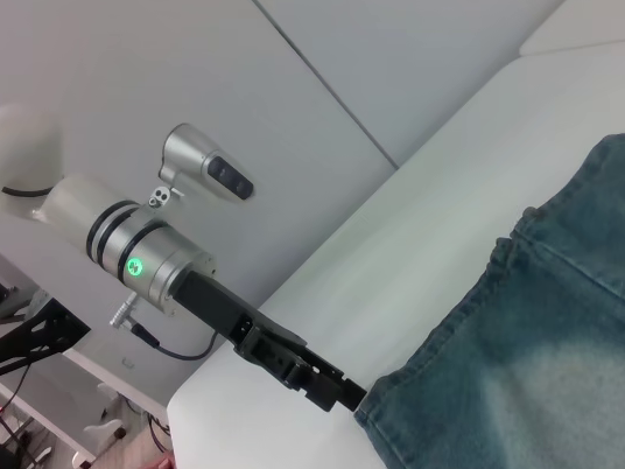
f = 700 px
- Which is at less depth: the point at (x=453, y=77) or the point at (x=379, y=424)?
- The point at (x=379, y=424)
- The point at (x=184, y=354) is how far from the camera?
- 33.6 in
- The point at (x=250, y=385) vs the point at (x=343, y=68), which is nearer the lens?
- The point at (x=250, y=385)
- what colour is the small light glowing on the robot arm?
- green
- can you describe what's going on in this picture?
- a robot arm with a dark gripper is reaching down to the edge of a piece of denim on a white surface. pale panels fill the background, and there are some cables and clutter in the lower left corner.
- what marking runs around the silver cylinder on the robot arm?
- dark bands
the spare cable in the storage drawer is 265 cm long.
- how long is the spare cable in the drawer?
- 265 cm
